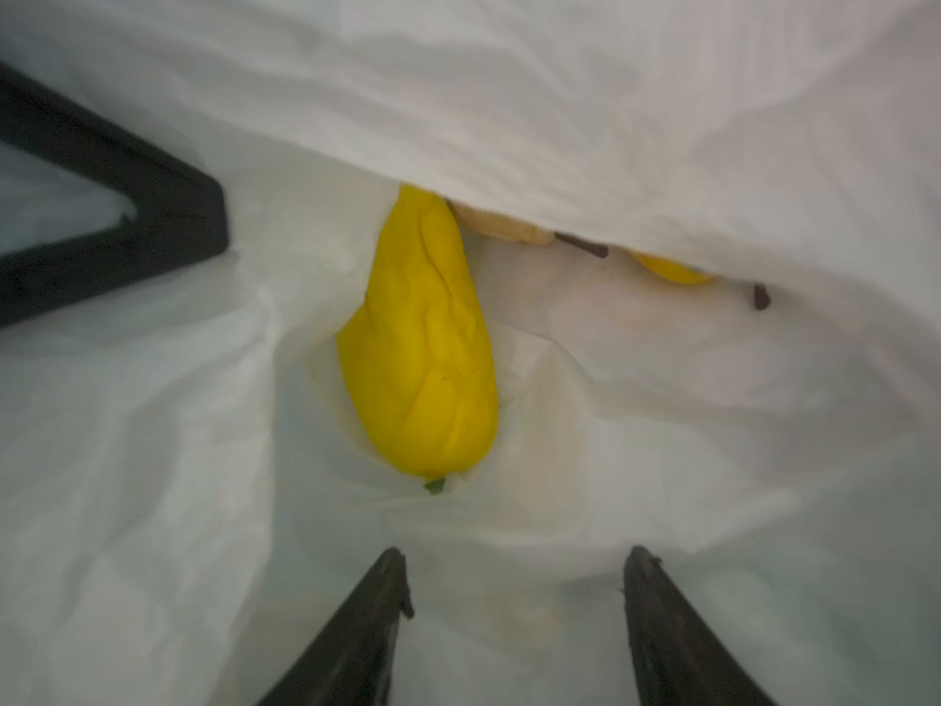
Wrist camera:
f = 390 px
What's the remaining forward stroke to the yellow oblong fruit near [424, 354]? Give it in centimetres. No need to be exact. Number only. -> 5
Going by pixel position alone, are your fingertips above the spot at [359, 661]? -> yes
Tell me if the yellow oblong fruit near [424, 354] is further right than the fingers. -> no
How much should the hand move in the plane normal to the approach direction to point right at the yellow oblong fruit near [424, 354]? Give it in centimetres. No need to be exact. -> left: 2, then up: 3
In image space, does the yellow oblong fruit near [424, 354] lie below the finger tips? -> no
